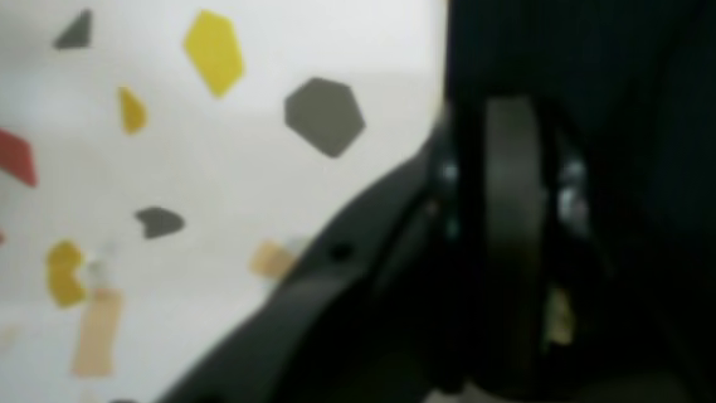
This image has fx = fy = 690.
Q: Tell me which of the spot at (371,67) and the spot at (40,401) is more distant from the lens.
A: The spot at (40,401) is further.
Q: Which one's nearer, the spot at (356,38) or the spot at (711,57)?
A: That would be the spot at (711,57).
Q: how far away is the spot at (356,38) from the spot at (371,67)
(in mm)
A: Close to 6mm.
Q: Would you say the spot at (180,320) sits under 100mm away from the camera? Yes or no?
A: No
